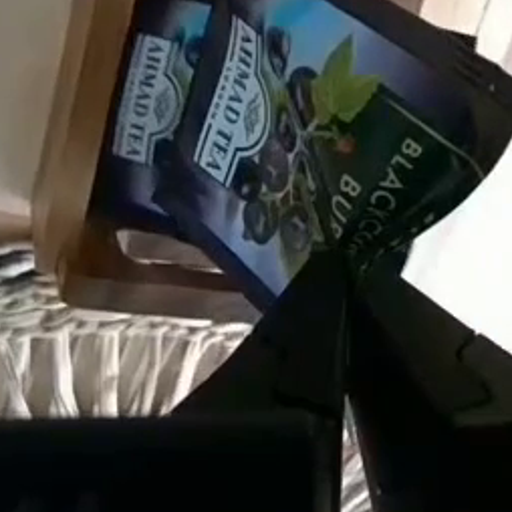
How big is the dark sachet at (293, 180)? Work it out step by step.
Physical size ≈ 5.5 cm
Edge pixels: (242, 278), (388, 2)
Size in the image = √((388 - 242)² + (278 - 2)²) = 312 px
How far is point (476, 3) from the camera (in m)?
0.232
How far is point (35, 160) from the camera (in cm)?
18.9
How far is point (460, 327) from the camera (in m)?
0.077
